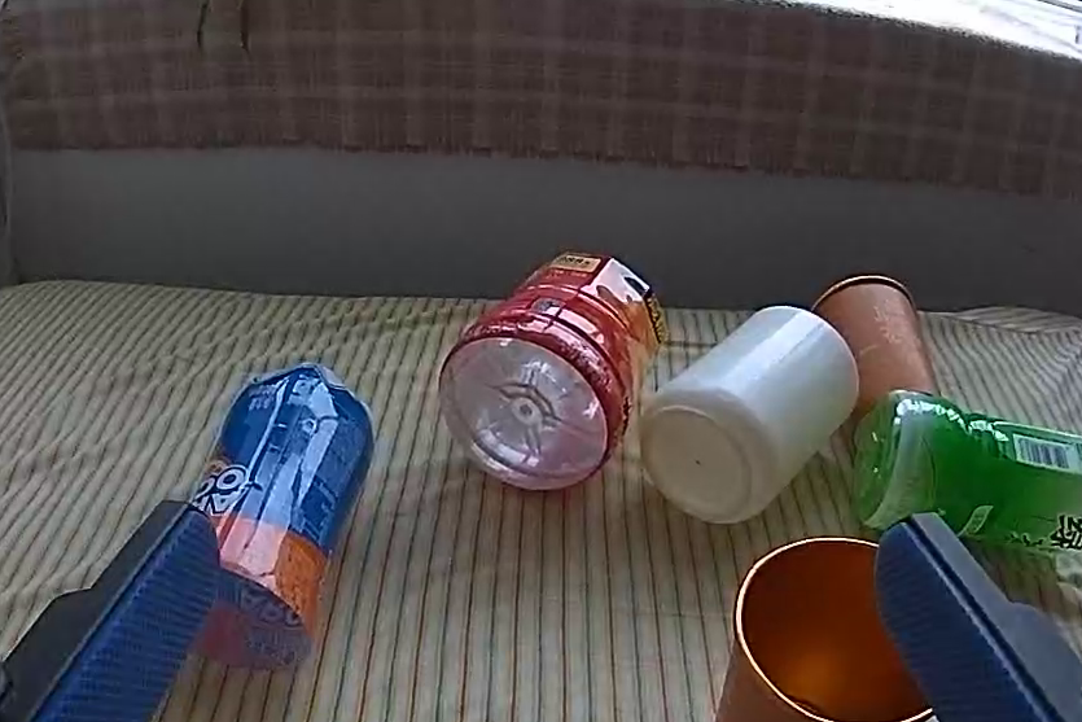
<question>Does a 5 inches opening suffice to grasp the white cup seen at [756, 407] across its width? True or false?</question>
<answer>True.</answer>
<question>Okay, the green bottle versus the orange metal cup seen at [820, 659]: which one's closer to the camera?</question>
<answer>The orange metal cup.</answer>
<question>Taking depth into account, what's the distance between the orange metal cup seen at [820, 659] and the green bottle seen at [1007, 484]?</question>
<answer>Roughly 5 inches.</answer>
